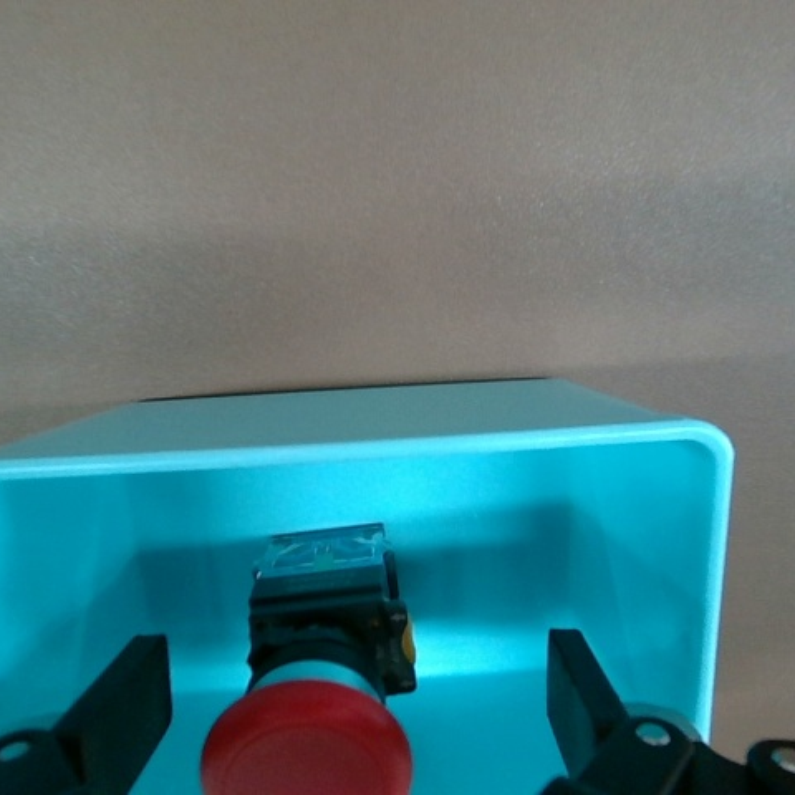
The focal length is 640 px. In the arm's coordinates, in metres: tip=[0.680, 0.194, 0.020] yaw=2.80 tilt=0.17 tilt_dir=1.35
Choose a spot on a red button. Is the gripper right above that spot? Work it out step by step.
Red button: at (308, 754)
Spot straight below the gripper: (366, 586)
Gap right in the picture ≈ -0.007 m
Gap up in the picture ≈ 0.017 m, after correcting for the viewing angle (in raw pixels, the point is below the landing spot)
Picture right, in the arm's axes = (cos(yaw), sin(yaw)) = (cos(2.80), sin(2.80)) = (-0.942, 0.335)
Picture up, in the arm's axes = (-sin(yaw), cos(yaw)) = (-0.335, -0.942)
Move = gap right × picture right + gap up × picture up = -0.007 × (-0.942, 0.335) + 0.017 × (-0.335, -0.942) = (0.001, -0.018) m
Target = tip + move = (0.680, 0.194) + (0.001, -0.018) = (0.681, 0.176) m
Length of the move = √(0.001² + (-0.018)²) = 0.018 m
Lined up (within 0.02 m)? 0.018 < 0.02, so yes
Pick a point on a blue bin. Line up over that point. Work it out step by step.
Blue bin: at (663, 497)
Spot straight below the gripper: (366, 586)
Gap right in the picture ≈ 0.063 m
Gap up in the picture ≈ 0.050 m
Picture right, in the arm's axes = (cos(yaw), sin(yaw)) = (cos(2.80), sin(2.80)) = (-0.942, 0.335)
Picture up, in the arm's axes = (-sin(yaw), cos(yaw)) = (-0.335, -0.942)
Move = gap right × picture right + gap up × picture up = 0.063 × (-0.942, 0.335) + 0.050 × (-0.335, -0.942) = (-0.076, -0.026) m
Target = tip + move = (0.680, 0.194) + (-0.076, -0.026) = (0.604, 0.168) m
Length of the move = √((-0.076)² + (-0.026)²) = 0.080 m
Lined up before the move (within 0.02 m)? 0.080 ≥ 0.02, so no
